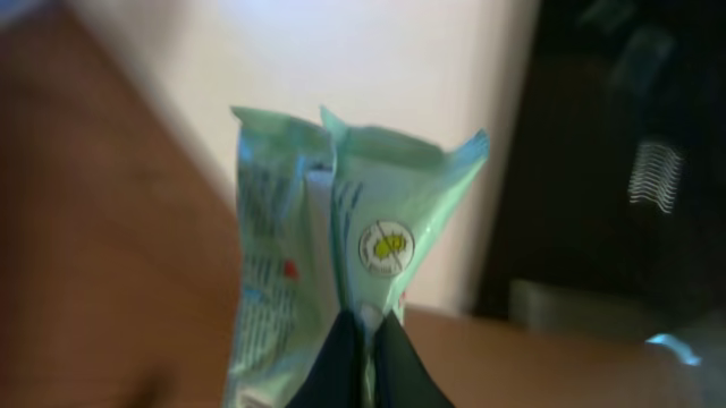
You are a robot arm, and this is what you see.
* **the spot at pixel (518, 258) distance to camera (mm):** 585
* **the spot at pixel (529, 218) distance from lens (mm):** 535
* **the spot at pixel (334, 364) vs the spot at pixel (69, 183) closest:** spot at pixel (334, 364)
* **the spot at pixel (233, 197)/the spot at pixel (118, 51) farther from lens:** spot at pixel (233, 197)
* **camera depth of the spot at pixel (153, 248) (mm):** 443
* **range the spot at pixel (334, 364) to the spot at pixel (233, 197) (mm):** 556
